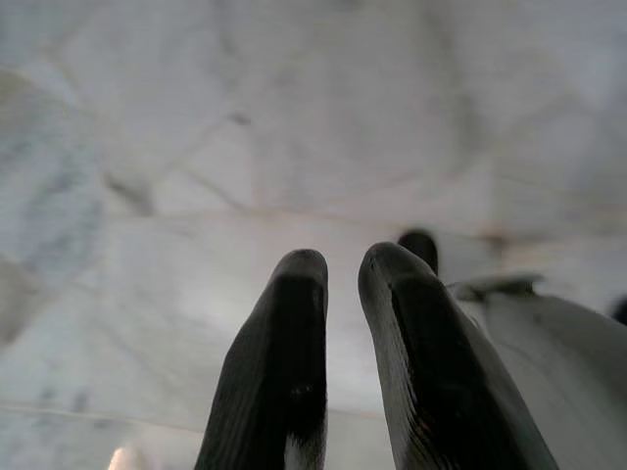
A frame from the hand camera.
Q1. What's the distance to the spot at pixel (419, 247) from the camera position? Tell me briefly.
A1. It's about 59.8 centimeters away.

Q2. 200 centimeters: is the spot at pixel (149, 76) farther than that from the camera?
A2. No

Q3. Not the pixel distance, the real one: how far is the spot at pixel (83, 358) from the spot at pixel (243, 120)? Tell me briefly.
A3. Just about 54.9 centimeters.

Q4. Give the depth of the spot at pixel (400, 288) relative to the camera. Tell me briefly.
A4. I'd estimate 7.1 centimeters.

